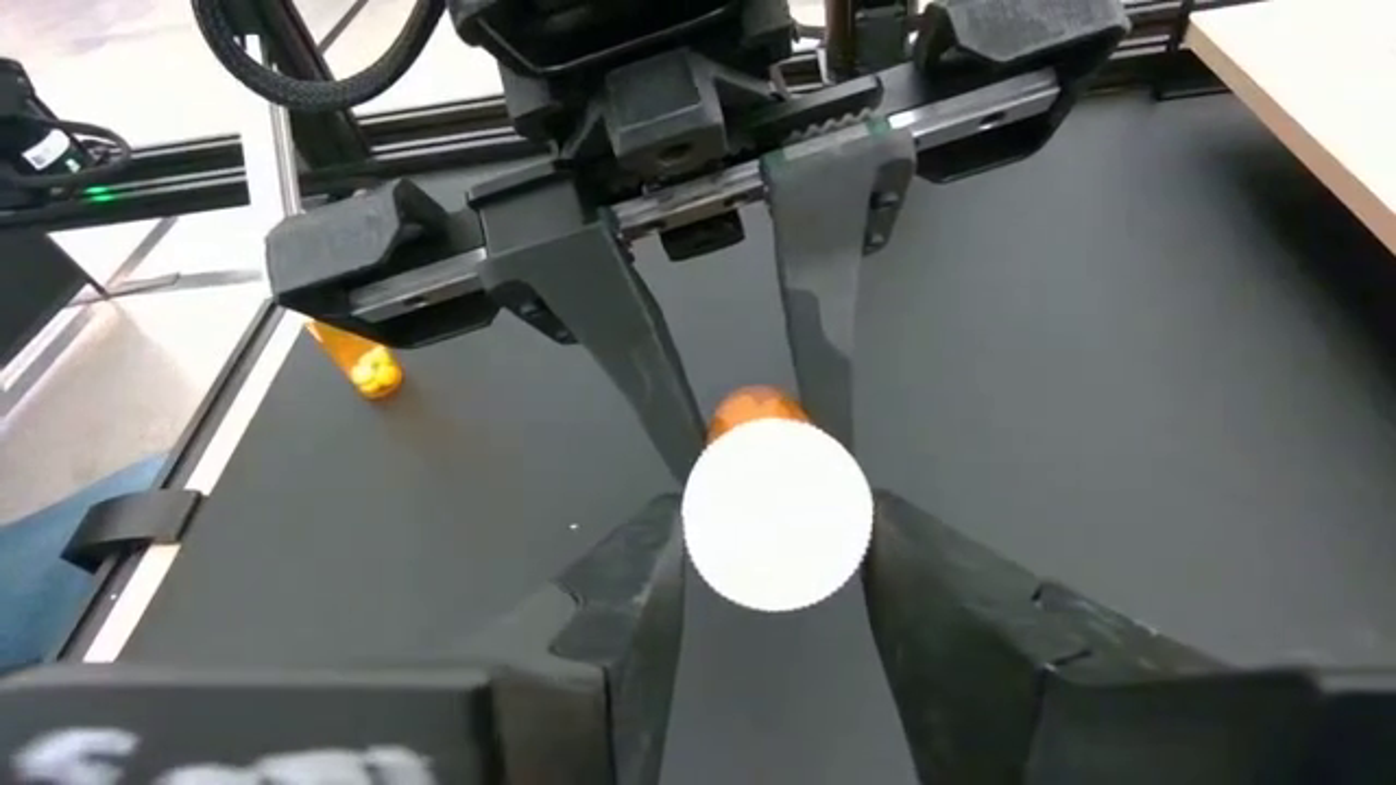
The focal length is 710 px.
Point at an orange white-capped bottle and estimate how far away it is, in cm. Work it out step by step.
Pixel: (777, 493)
Endpoints: (740, 604), (814, 425)
Size in the image = sqrt((814 - 740)^2 + (604 - 425)^2) = 194 px
True size: about 2.6 cm
Distance = focal length * true size / size in the image = 710 * 2.6 / 194 = 9.5 cm
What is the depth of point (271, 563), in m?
0.291
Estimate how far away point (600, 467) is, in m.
0.297
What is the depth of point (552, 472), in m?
0.299
